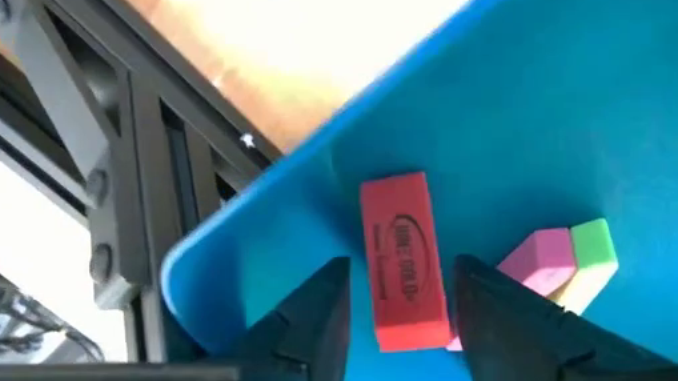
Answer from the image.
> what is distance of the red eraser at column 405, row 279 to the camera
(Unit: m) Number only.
0.111
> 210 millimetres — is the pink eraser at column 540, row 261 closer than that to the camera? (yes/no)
Yes
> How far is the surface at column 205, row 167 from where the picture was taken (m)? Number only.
0.122
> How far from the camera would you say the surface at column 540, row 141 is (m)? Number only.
0.118
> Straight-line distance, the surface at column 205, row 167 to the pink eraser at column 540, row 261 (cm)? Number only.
9.9
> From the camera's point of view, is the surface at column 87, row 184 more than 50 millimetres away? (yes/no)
Yes
